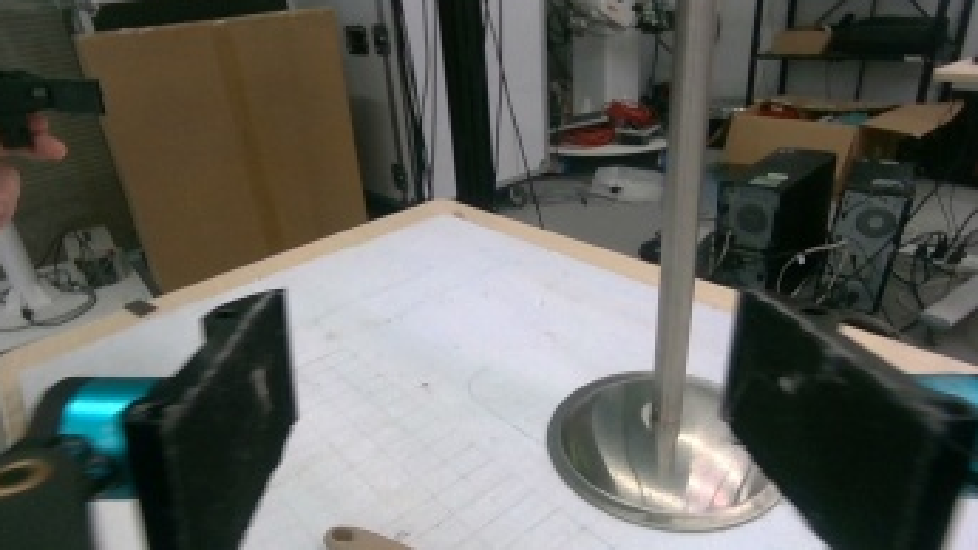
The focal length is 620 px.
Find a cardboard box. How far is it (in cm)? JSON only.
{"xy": [225, 123], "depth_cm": 187.1}
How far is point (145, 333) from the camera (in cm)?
61.1
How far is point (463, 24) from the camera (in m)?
1.416
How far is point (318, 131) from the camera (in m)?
2.017
